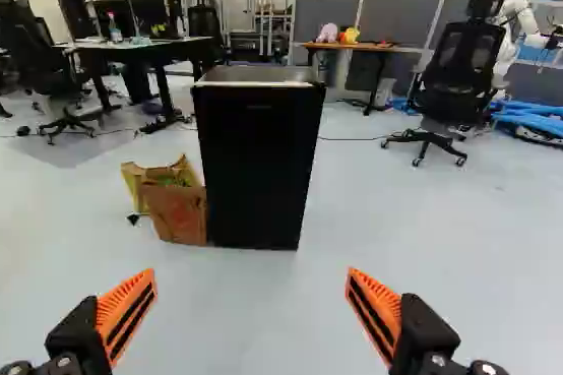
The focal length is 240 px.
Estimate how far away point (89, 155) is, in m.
2.16
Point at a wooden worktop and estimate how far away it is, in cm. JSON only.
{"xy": [376, 48], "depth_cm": 260.4}
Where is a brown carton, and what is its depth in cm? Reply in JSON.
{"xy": [176, 214], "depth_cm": 126.7}
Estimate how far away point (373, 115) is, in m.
2.93
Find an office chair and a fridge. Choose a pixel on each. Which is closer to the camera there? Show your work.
Office chair: pixel (454, 80), depth ≈ 170.0 cm
Fridge: pixel (258, 162), depth ≈ 96.6 cm
Comparison: 96.6 < 170.0
Closer to the camera: fridge
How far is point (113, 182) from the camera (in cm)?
181.1
